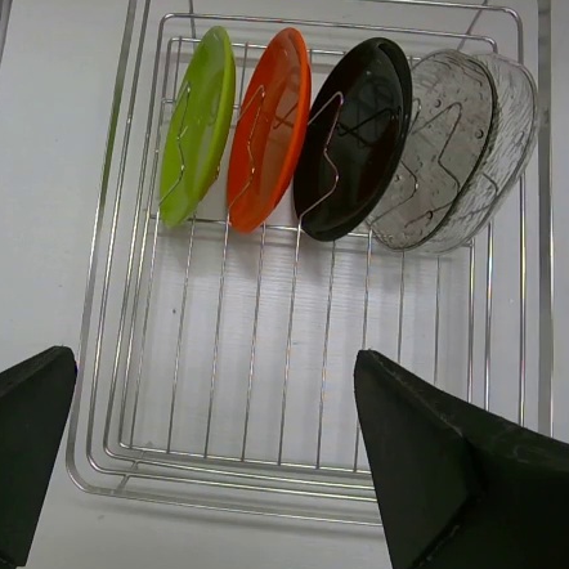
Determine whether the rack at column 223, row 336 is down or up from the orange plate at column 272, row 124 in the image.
Down
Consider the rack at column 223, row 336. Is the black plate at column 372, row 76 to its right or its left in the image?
Right
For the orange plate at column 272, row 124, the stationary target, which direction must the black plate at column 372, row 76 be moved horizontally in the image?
Left
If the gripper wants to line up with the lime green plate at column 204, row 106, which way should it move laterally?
Left
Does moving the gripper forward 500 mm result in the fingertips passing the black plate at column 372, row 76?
Yes
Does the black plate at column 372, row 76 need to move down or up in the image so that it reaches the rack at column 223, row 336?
Down
